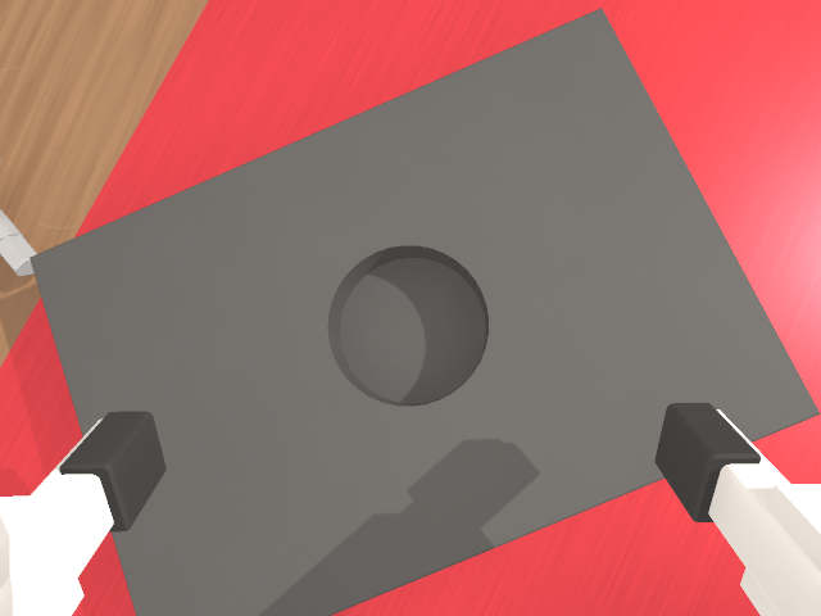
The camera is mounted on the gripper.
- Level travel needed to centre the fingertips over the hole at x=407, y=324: 2.4 centimetres
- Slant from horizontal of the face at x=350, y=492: 0 degrees
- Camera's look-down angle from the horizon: 81 degrees
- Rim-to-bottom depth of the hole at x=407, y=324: 1.4 centimetres
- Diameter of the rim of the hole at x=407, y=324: 3.9 centimetres
